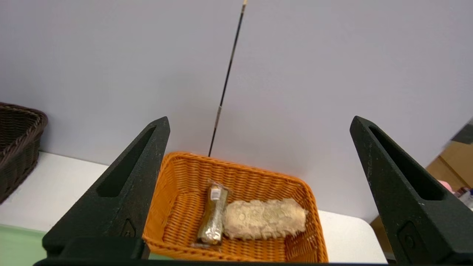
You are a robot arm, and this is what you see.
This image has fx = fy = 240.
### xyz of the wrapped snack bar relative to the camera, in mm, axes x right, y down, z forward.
(-42, 136, 415)

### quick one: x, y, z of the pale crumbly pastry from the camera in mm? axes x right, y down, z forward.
(45, 144, 422)

